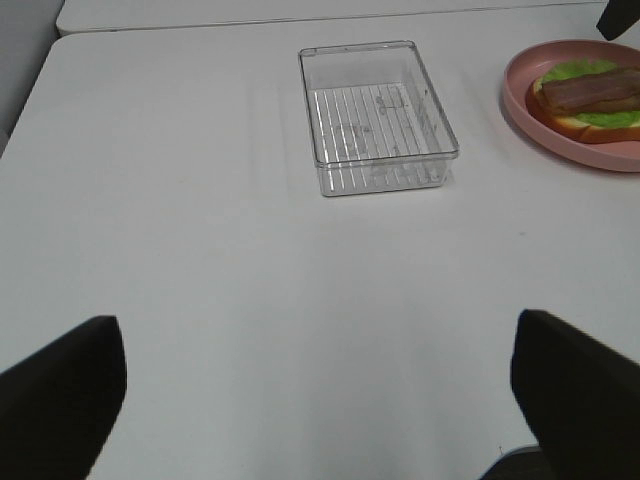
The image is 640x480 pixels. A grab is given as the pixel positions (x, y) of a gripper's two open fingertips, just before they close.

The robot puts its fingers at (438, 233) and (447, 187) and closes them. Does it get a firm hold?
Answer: No

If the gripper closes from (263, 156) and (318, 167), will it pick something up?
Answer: No

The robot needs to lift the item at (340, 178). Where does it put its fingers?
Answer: [[410, 116], [449, 116]]

